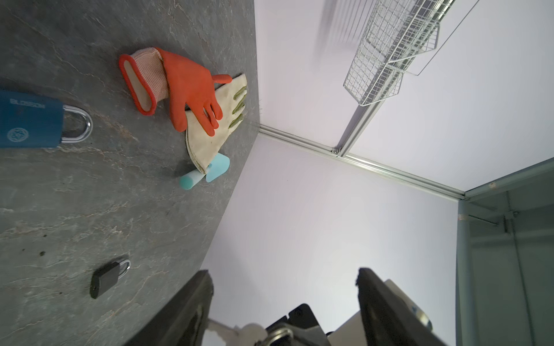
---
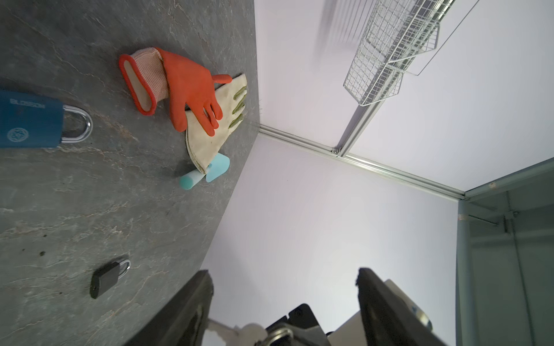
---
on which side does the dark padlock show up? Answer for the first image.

left

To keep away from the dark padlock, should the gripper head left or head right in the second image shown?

right

